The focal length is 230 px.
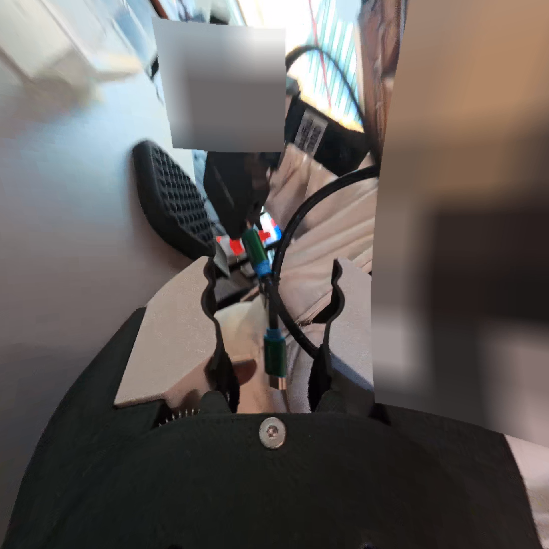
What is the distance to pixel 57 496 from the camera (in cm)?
4.4

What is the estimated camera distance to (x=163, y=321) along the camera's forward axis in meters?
0.08

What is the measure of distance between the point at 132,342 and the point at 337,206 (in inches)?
12.83

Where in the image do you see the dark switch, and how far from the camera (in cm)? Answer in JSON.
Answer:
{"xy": [234, 193], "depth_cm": 15.5}

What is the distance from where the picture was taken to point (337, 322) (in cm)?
8.2

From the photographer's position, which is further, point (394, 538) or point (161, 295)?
point (161, 295)

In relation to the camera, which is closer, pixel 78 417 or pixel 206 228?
pixel 78 417

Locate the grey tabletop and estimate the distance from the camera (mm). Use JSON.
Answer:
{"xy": [74, 208], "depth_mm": 171}

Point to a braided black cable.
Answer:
(278,258)

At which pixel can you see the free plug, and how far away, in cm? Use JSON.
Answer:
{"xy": [274, 355], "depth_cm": 15.8}

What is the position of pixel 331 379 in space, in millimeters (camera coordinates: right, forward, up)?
(17, 70, -32)

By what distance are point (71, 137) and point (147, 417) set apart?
0.865ft

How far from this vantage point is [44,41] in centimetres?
17.6

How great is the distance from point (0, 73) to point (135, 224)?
0.427 ft

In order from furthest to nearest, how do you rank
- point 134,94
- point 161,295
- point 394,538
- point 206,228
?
point 134,94 > point 206,228 > point 161,295 > point 394,538

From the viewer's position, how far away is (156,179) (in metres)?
0.27

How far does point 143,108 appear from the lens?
15.88 inches

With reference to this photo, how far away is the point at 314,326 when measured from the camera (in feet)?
0.86

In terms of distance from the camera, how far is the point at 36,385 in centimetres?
10.5

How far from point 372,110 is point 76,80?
17.707ft

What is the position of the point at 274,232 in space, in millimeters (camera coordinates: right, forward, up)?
(-2, 1304, 239)
